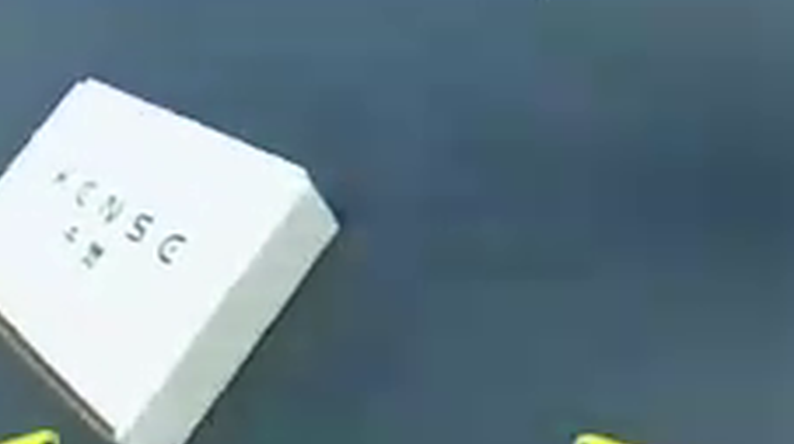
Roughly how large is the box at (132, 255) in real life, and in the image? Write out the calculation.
Physical size ~ 15.2 cm
Edges: (45, 372), (224, 134)
Size in the image = sqrt((224 - 45)**2 + (372 - 134)**2) = 298 px
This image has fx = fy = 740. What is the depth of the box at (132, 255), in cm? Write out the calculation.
Depth = focal length * physical size / size in the image = 740 * 15.2 / 298 = 37.7 cm
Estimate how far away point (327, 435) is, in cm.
30.2
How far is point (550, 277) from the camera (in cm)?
30.0
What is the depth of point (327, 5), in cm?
46.6
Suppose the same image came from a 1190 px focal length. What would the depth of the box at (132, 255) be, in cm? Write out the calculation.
Depth = focal length * physical size / size in the image = 1190 * 15.2 / 298 = 60.7 cm
